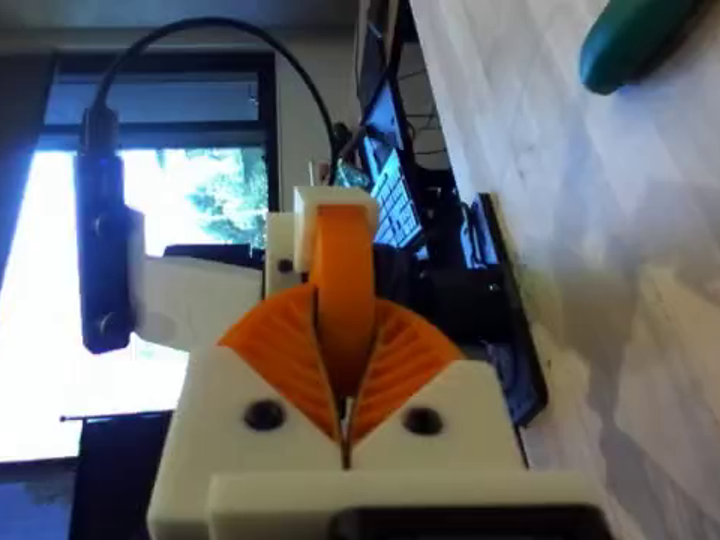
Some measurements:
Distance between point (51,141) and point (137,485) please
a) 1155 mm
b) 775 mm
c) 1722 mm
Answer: c
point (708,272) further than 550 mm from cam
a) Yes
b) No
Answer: b
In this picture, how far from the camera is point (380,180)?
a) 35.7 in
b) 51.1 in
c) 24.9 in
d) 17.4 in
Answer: a
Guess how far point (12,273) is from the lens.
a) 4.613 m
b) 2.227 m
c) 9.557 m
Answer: b
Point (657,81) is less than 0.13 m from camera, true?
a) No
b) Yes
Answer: a
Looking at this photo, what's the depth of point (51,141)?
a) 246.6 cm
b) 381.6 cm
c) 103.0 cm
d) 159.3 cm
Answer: a
